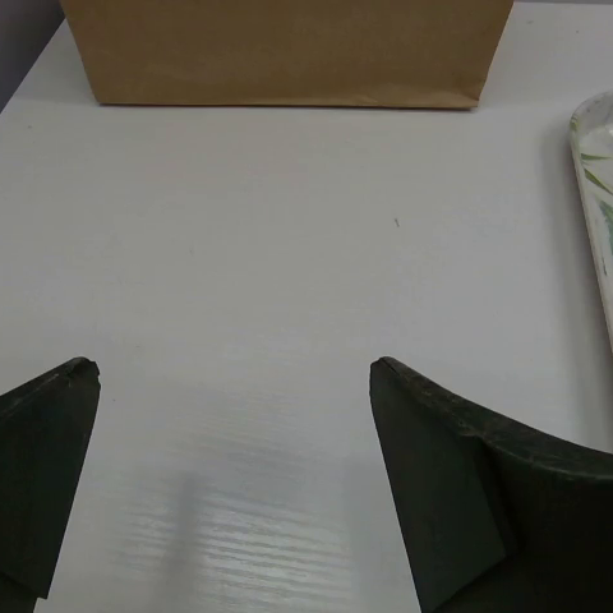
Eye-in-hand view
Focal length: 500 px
(1) How far ahead of the fingertips is the tray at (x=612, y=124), measured along the gripper's pointing direction?
Solution: Around 20.2 cm forward.
(2) Q: lateral offset of the tray from the end effector's fingertips.
Solution: About 23.1 cm to the right, I think.
